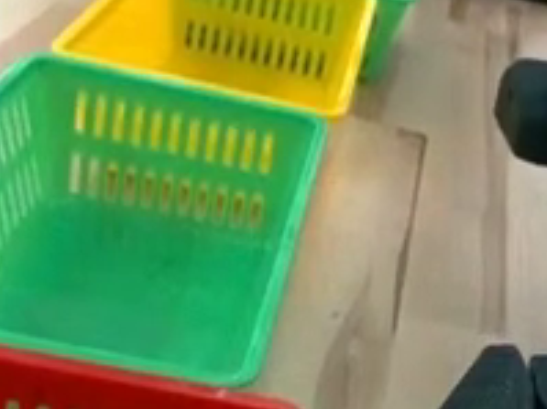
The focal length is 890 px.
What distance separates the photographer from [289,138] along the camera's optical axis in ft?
1.200

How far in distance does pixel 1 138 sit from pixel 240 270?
0.102 meters

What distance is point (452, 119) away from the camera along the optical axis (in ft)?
1.720

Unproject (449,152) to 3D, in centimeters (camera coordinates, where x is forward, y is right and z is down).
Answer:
(49.5, 10.0, -3.0)

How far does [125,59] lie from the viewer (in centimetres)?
45.9

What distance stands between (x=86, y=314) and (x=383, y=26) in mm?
266

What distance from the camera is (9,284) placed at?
0.357 meters

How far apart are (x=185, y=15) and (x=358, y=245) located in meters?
0.176

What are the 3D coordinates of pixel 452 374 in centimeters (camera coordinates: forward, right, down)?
(34.9, 7.2, 6.8)

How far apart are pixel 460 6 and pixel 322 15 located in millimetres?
212

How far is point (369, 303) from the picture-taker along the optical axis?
38.2 centimetres

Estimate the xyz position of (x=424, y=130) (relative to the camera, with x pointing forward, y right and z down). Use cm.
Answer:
(51.2, 8.8, -4.3)

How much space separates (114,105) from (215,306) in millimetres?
91

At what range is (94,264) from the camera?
37.1 centimetres

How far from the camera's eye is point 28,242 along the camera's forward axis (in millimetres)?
374

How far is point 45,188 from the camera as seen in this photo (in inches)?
15.48

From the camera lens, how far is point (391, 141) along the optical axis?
1.625ft
